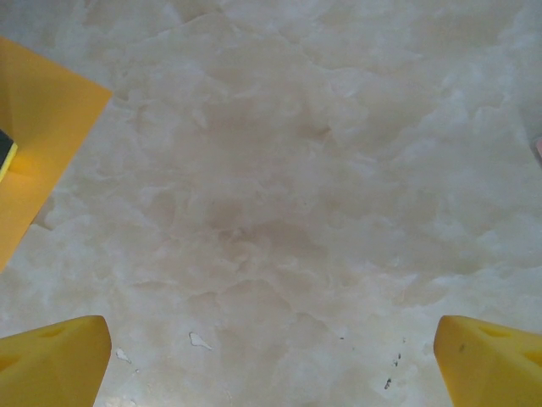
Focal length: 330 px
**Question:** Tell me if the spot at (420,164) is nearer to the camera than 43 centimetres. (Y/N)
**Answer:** Y.

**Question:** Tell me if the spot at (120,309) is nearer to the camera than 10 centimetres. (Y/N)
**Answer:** N.

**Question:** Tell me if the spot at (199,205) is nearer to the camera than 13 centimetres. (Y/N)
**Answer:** N.

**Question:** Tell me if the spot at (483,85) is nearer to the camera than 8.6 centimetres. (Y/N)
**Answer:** N.

